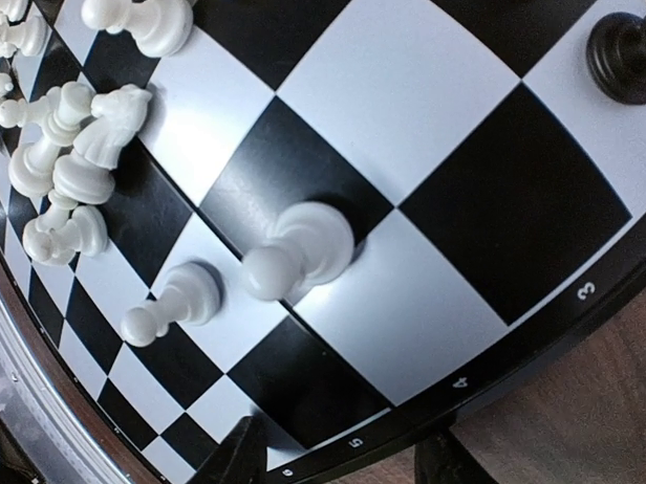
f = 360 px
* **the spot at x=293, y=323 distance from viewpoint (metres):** 0.086
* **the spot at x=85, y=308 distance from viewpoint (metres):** 0.123
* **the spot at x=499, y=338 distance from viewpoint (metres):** 0.071
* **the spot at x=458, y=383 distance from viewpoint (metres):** 0.076
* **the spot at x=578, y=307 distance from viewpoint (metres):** 0.063
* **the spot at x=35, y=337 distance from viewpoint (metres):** 0.188
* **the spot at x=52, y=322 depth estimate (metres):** 0.141
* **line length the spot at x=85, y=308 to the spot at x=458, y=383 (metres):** 0.138
